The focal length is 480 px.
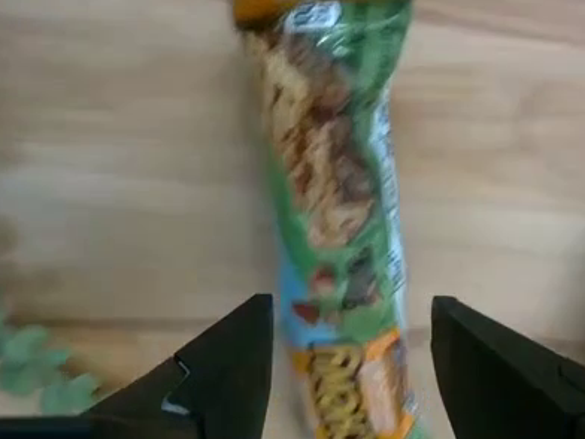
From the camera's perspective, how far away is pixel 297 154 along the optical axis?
0.10 meters

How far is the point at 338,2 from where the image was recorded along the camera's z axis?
94 mm

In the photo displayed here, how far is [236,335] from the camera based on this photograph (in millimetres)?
83

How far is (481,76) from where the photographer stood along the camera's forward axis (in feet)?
0.39

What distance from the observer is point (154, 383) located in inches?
2.61

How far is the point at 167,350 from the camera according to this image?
13.4cm

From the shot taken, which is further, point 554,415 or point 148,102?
point 148,102

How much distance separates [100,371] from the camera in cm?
13.5

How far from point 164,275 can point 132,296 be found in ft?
0.04

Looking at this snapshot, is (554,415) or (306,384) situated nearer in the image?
(554,415)

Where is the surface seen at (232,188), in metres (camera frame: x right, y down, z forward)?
(-0.015, -0.008, 0.124)

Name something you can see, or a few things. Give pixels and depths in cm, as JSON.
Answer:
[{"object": "green-wrapped granola bar", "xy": [332, 182], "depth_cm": 10.3}]

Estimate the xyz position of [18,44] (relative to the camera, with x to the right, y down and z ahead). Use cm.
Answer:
(-6.3, -4.0, 11.3)

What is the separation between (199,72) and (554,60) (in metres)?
0.09

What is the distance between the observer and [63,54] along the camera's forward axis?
11.4 centimetres

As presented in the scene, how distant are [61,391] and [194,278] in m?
0.05

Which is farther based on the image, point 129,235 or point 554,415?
point 129,235
